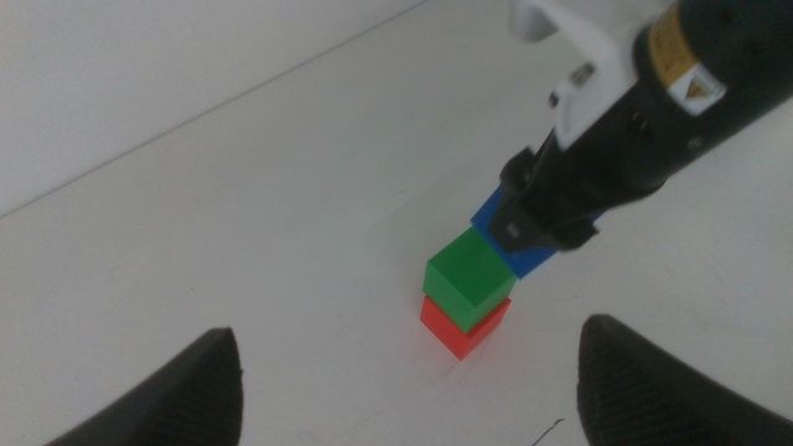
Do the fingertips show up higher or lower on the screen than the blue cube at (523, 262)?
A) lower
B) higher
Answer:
A
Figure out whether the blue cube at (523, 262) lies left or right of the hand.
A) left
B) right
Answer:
B
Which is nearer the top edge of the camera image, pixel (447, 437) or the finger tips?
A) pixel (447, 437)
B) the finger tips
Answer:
B
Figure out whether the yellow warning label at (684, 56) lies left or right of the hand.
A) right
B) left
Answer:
A
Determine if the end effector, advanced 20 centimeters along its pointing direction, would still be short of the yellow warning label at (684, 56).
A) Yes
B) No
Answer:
B
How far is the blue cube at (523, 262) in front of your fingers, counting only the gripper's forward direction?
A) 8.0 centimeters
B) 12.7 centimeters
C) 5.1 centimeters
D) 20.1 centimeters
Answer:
D
